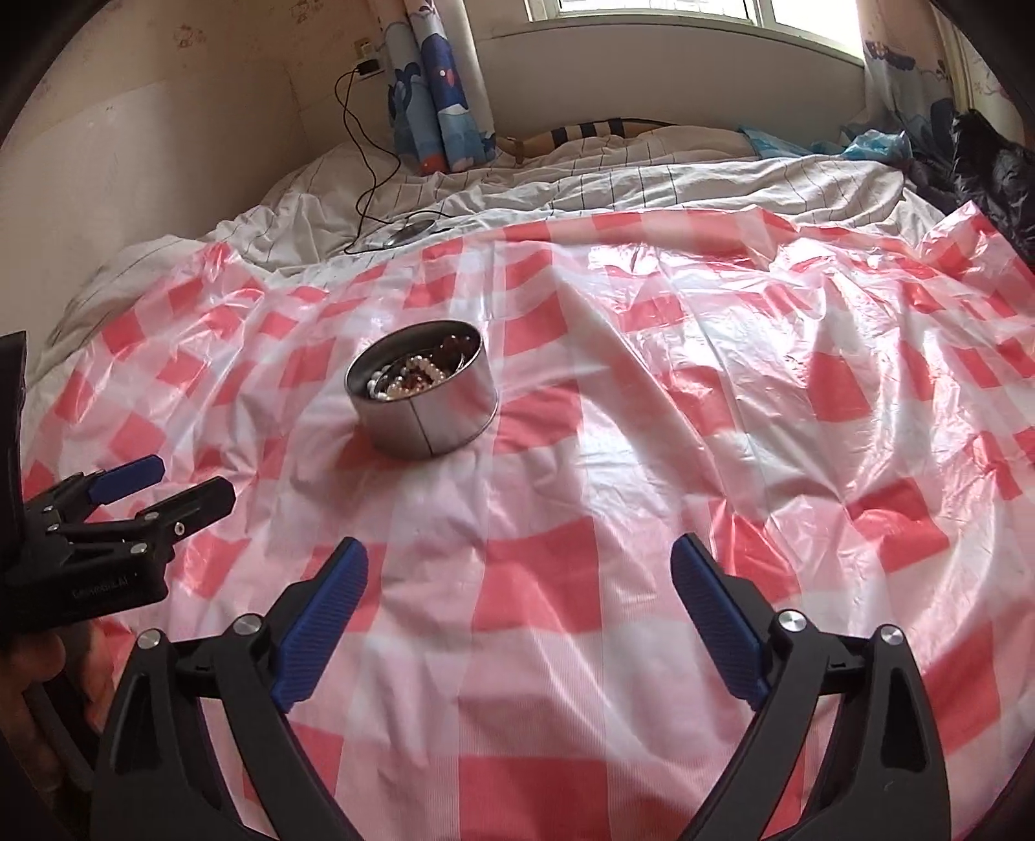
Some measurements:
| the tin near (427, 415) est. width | 9 centimeters. |
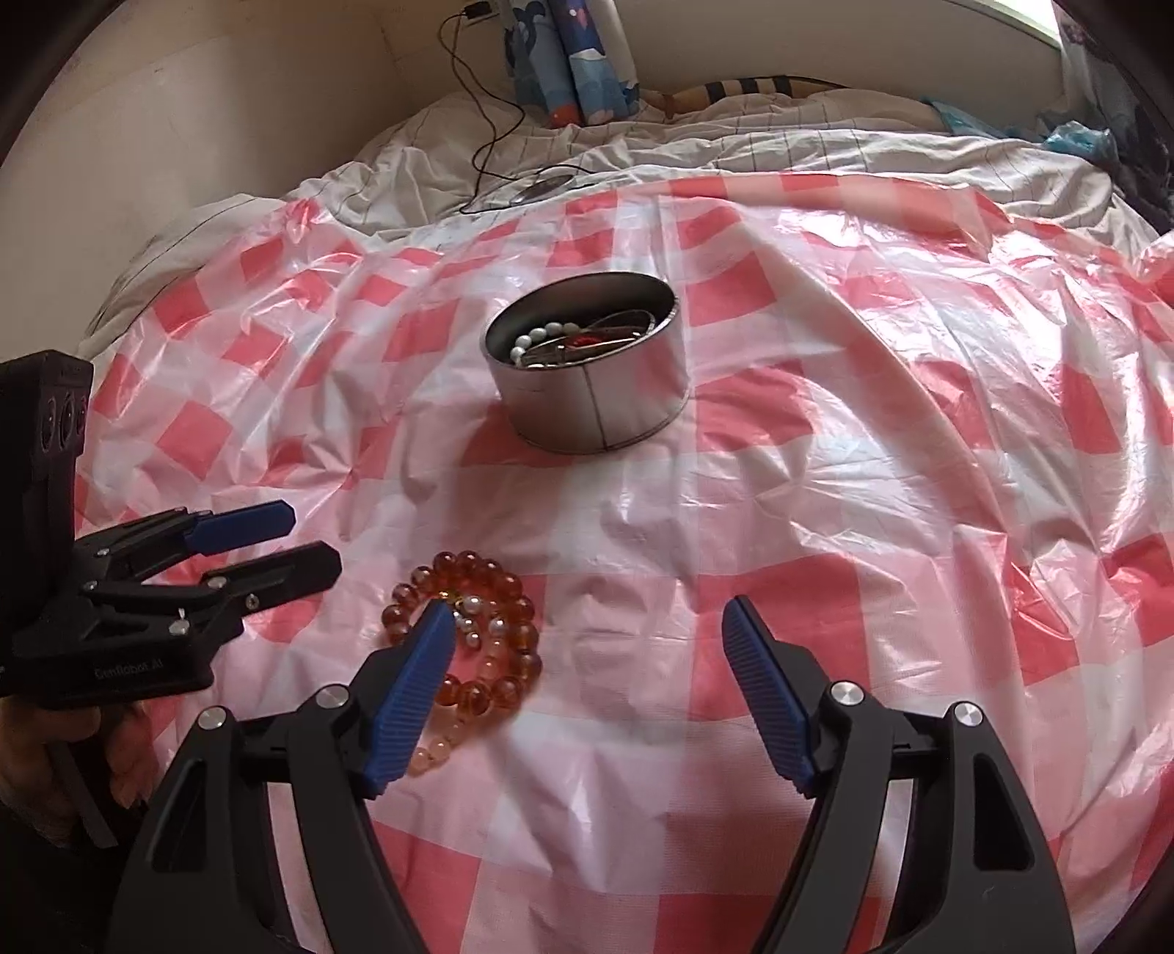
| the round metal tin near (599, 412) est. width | 9 centimeters. |
